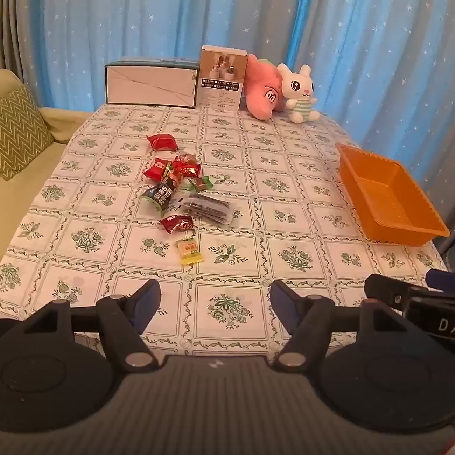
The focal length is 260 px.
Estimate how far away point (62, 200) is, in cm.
39.0
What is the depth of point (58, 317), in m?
0.07
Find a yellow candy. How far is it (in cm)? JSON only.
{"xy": [190, 251], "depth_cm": 34.5}
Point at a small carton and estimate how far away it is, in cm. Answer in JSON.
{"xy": [222, 79], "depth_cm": 68.9}
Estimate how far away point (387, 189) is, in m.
0.57
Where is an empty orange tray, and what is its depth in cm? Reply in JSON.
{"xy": [394, 196], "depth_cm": 54.7}
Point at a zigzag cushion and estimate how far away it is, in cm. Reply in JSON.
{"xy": [6, 131], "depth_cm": 85.0}
